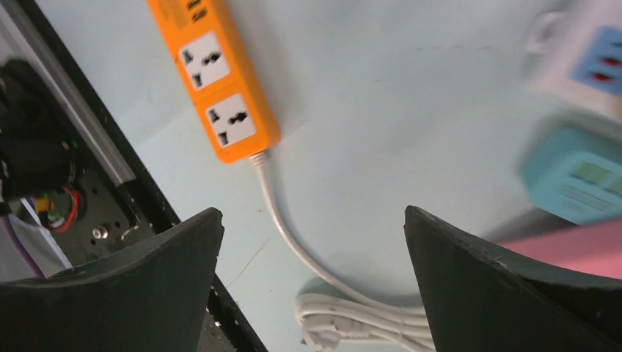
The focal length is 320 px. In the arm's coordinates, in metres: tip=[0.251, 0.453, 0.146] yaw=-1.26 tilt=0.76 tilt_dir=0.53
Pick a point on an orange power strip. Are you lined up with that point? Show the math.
Orange power strip: at (195, 22)
Spot straight below the gripper: (342, 175)
Gap right in the picture ≈ -0.109 m
Gap up in the picture ≈ 0.120 m
Picture right, in the arm's axes = (cos(yaw), sin(yaw)) = (cos(-1.26), sin(-1.26)) = (0.306, -0.952)
Picture up, in the arm's axes = (-sin(yaw), cos(yaw)) = (0.952, 0.306)
Move = gap right × picture right + gap up × picture up = -0.109 × (0.306, -0.952) + 0.120 × (0.952, 0.306) = (0.081, 0.140) m
New position = tip + move = (0.251, 0.453) + (0.081, 0.140) = (0.332, 0.593) m
Distance to move = √(0.081² + 0.140²) = 0.162 m
Lined up (within 0.02 m)? 0.162 ≥ 0.02, so no
